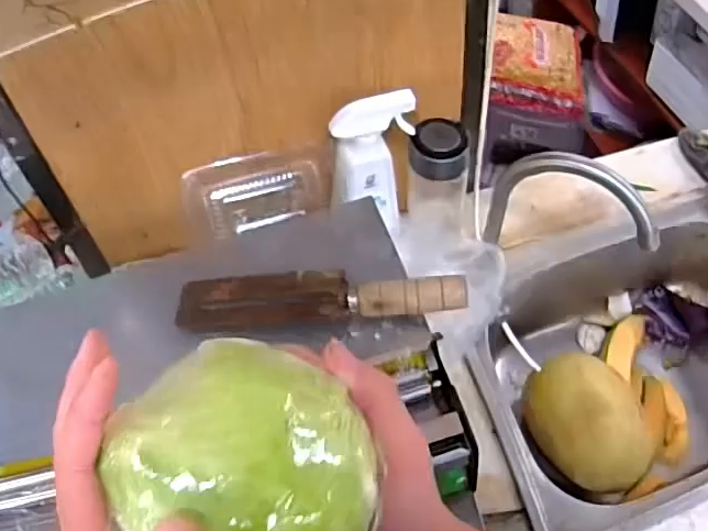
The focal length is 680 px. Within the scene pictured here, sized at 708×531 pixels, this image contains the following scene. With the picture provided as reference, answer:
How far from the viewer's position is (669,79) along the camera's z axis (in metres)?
1.545

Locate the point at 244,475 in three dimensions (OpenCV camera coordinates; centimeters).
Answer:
(-3.7, 7.4, 22.9)

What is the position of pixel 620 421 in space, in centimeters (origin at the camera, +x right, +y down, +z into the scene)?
(34.1, 18.0, 78.1)

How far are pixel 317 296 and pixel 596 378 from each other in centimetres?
41.6

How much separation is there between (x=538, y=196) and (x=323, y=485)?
779 mm

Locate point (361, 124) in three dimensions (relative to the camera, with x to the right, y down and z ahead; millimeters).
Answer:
(11, -146, 695)

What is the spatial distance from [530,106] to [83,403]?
1.490 meters

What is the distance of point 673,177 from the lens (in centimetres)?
98.6

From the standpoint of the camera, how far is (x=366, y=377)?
11.39 inches

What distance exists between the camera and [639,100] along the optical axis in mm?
1885

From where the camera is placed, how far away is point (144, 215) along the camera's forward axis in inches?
30.12

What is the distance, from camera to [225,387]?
25.4cm

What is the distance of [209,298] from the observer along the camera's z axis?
24.30 inches

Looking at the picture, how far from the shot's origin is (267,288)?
621 mm

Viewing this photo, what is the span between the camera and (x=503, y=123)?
5.328 feet
